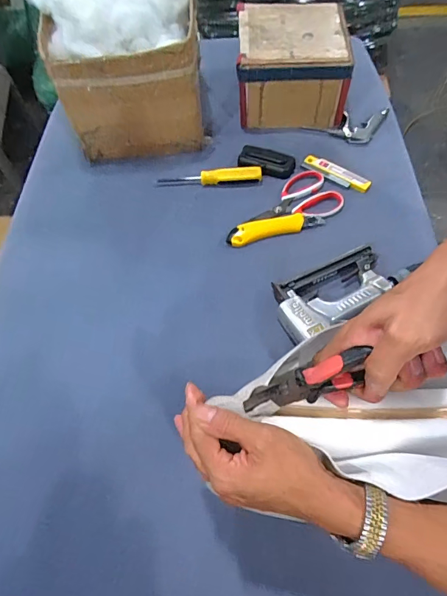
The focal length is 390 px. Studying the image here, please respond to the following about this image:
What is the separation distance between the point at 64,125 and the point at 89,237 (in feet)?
0.674

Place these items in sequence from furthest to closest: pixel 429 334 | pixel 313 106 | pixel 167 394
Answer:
pixel 313 106 → pixel 167 394 → pixel 429 334

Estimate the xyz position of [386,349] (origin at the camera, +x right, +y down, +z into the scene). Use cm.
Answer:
(11.3, 3.6, 26.1)

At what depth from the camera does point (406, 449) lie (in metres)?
0.302

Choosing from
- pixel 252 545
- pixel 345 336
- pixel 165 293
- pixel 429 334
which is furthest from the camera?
pixel 165 293

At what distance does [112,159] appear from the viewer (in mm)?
809

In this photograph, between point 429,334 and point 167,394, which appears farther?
point 167,394

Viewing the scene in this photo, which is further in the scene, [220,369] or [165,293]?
[165,293]

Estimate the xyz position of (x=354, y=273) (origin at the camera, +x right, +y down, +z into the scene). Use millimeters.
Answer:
(211, -36, 613)

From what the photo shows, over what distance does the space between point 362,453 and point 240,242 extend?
0.433m

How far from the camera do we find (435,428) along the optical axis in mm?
296

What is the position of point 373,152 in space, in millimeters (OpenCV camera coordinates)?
(303, -289, 788)

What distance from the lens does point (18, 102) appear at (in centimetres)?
206.0

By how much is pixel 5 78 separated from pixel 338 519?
1.984m

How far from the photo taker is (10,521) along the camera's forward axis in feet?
1.533

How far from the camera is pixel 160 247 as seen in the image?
705 mm

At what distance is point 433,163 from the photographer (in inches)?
76.86

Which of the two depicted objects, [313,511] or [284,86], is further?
[284,86]

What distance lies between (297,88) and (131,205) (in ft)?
1.280

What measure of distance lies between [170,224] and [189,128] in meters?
0.204

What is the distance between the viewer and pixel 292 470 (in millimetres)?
279

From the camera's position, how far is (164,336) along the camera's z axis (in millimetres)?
596

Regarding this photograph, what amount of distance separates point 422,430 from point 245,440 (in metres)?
0.143
